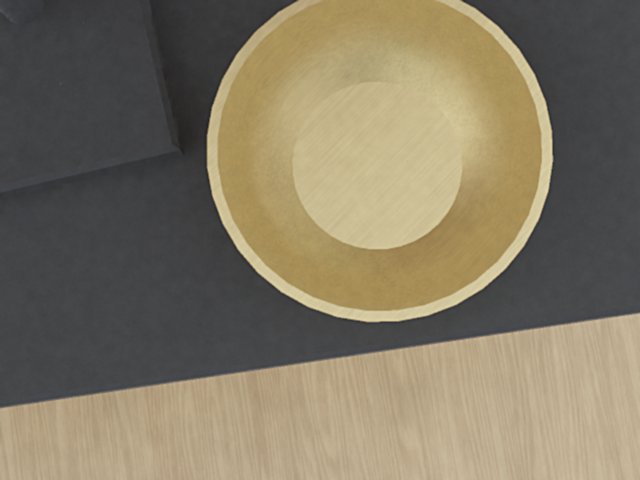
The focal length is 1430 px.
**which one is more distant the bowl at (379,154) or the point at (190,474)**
The point at (190,474)

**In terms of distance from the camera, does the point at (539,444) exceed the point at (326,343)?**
Yep

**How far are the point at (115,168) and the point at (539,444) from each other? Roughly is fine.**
74 centimetres

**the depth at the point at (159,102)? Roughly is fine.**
44 centimetres

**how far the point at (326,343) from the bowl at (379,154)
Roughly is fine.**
6 centimetres

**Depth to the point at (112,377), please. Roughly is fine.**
45 centimetres

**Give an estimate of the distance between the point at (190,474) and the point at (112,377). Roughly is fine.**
69 centimetres

